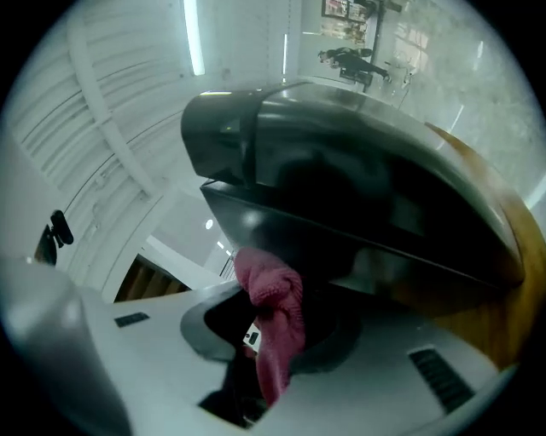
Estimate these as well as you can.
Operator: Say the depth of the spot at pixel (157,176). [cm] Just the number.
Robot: 132.9
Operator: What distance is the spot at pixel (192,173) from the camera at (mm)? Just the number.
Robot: 1333
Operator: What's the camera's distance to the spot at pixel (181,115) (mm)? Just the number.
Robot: 1257
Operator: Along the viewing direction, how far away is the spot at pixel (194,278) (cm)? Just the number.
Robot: 95.5
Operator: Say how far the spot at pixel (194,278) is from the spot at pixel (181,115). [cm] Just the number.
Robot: 199.1
